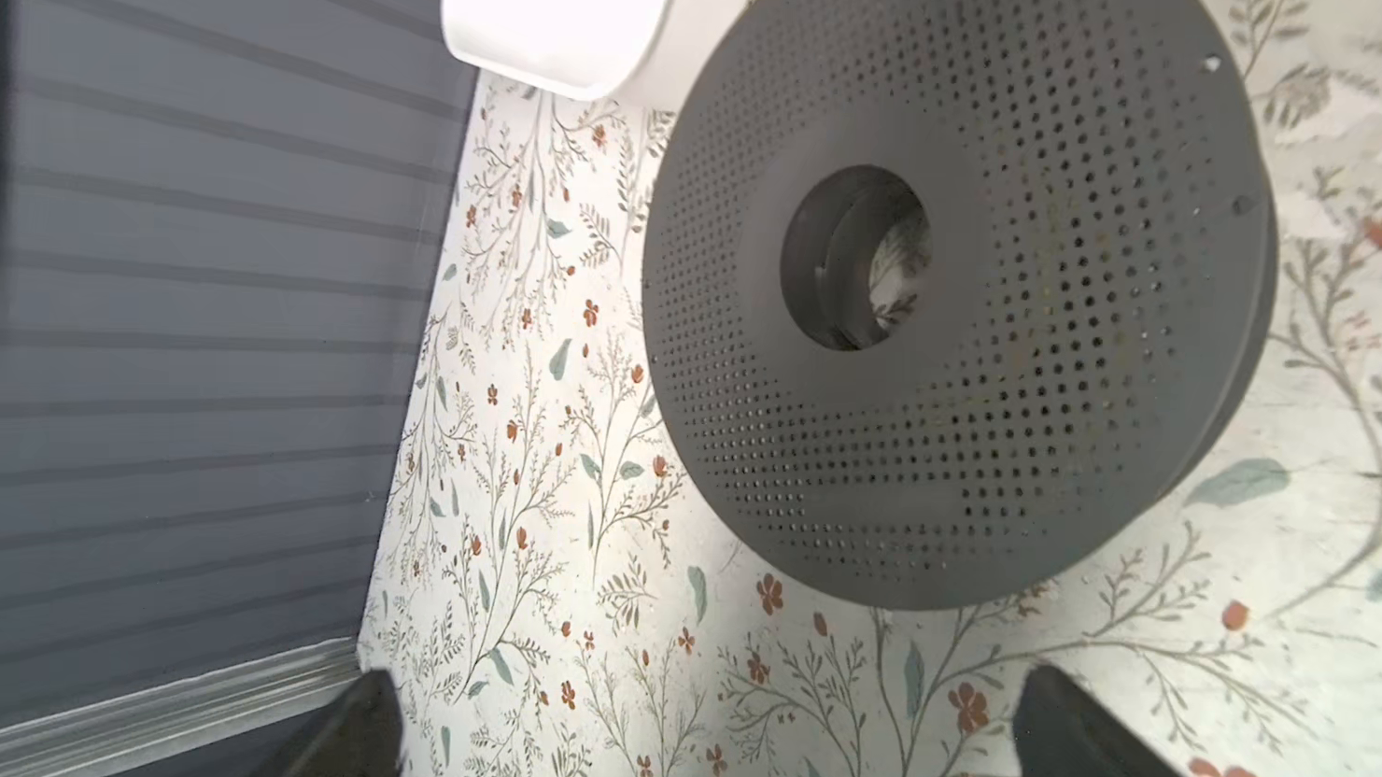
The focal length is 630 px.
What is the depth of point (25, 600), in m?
0.524
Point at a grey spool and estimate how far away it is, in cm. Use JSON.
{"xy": [983, 66], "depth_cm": 17.1}
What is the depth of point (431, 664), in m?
0.566
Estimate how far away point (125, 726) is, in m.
0.602
